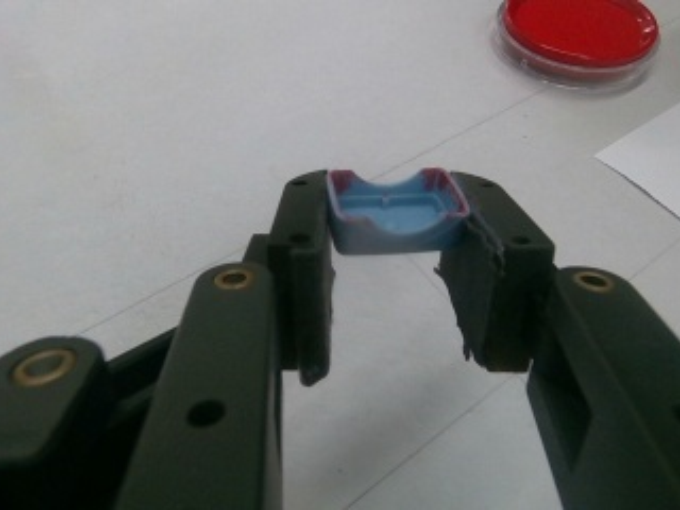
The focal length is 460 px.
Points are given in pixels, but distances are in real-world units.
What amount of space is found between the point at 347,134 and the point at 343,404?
0.119 meters

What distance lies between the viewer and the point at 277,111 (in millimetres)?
216

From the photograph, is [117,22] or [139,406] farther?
[117,22]

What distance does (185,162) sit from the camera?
0.198 m

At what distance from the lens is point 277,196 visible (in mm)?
186

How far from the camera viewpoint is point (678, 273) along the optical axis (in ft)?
0.530

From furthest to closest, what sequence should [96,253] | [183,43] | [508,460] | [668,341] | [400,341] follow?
[183,43] > [96,253] > [400,341] > [508,460] > [668,341]

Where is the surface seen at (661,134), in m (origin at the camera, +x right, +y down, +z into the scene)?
(0.145, -0.054, 0.201)

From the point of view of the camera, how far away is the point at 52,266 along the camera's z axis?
0.170m

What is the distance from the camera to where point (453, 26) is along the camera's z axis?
0.832ft

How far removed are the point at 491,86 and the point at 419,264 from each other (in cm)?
11.4

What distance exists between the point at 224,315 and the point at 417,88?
7.40 inches

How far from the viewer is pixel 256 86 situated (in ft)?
0.744

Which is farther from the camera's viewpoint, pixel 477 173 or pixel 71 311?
pixel 477 173

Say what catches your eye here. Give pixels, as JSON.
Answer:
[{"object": "small blue cap", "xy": [394, 213]}]

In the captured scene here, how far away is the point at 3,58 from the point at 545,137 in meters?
0.272

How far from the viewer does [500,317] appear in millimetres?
79

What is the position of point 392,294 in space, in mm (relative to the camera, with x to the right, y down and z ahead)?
(18, 14, 160)
